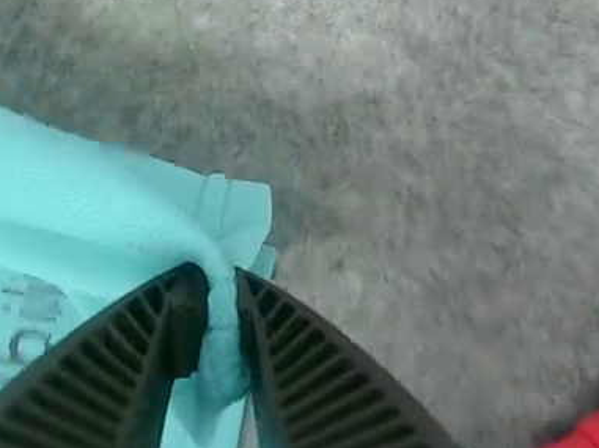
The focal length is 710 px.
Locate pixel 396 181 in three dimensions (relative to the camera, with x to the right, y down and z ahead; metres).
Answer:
(0.034, -0.015, 0.248)

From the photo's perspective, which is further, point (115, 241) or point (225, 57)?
point (225, 57)

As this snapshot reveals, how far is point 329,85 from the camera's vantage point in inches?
9.62

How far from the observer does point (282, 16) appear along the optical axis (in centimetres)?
24.3

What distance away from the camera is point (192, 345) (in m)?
0.126

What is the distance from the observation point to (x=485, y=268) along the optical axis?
255 mm

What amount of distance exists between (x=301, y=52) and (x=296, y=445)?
6.90 inches

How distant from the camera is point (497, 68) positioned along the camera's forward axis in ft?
0.848

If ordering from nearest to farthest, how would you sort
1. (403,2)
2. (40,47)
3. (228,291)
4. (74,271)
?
(228,291) < (74,271) < (40,47) < (403,2)

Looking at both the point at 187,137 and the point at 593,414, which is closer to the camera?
the point at 187,137

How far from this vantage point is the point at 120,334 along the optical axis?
0.113 metres

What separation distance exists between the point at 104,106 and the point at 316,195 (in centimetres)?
7.7

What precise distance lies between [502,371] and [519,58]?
0.112 metres

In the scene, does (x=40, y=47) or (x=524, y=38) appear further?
(x=524, y=38)

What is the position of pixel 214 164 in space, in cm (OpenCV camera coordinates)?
(-2.8, -2.0, 23.6)

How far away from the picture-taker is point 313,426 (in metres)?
0.095

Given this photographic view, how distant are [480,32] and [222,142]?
0.103m

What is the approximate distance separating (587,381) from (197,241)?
0.578 feet

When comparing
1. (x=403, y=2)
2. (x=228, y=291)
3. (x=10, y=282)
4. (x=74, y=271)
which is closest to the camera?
(x=228, y=291)

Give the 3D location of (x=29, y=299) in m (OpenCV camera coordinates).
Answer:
(-0.072, 0.020, 0.189)

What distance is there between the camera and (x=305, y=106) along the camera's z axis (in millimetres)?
243

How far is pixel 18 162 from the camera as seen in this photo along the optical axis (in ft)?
0.484

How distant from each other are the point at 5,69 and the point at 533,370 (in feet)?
0.676
